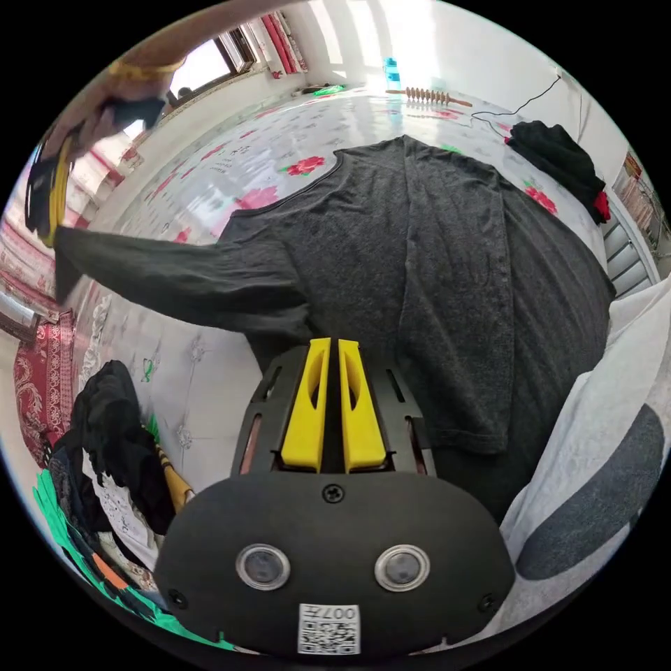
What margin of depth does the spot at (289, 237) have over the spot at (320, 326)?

Approx. 1.8 in.

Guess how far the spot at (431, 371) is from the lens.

Approx. 6.4 in.

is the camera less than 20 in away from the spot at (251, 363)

Yes.

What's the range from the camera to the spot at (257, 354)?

Approx. 8.1 in.

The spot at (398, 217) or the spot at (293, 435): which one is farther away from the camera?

The spot at (398, 217).

